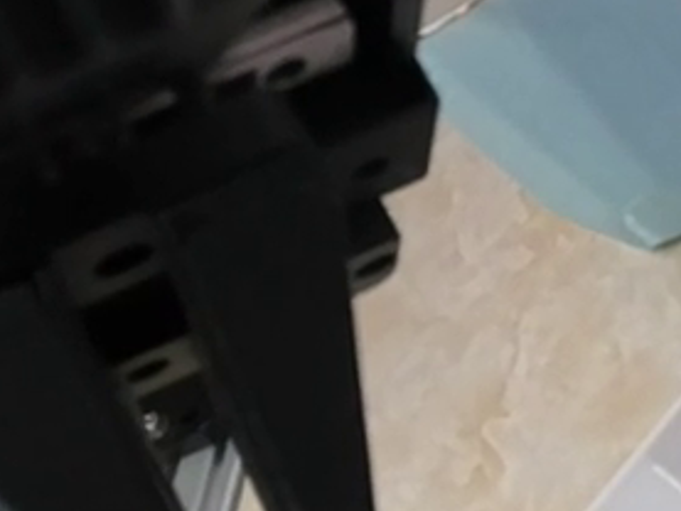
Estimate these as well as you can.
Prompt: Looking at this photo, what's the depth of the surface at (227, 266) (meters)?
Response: 0.143 m

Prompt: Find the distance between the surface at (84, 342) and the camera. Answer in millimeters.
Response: 142 mm

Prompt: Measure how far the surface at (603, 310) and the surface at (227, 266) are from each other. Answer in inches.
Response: 9.9 in

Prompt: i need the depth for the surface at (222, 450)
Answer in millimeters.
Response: 486 mm

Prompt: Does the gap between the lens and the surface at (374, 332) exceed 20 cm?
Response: Yep

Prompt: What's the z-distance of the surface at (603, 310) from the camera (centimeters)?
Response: 37.5 cm

